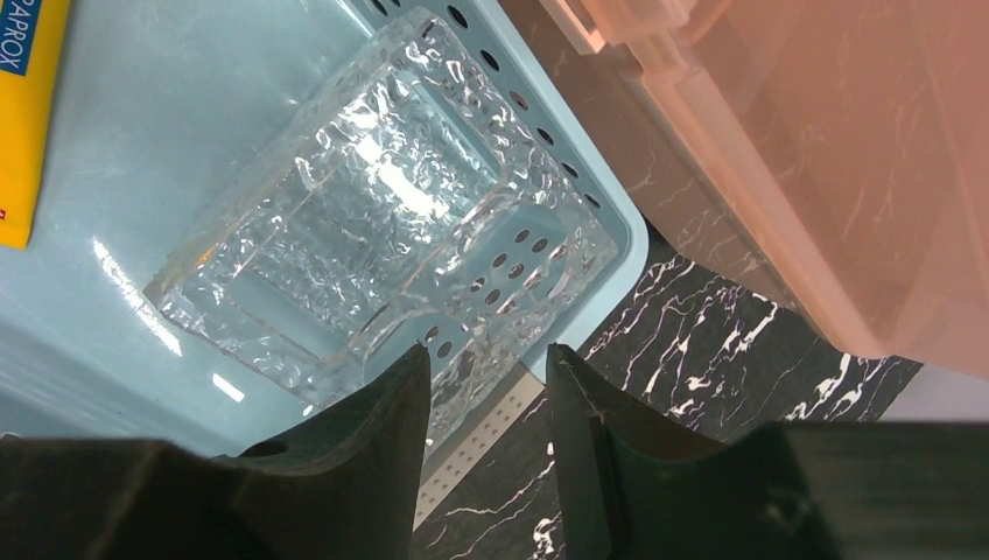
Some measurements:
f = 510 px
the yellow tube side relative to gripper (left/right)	Left.
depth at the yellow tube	14.5 cm.
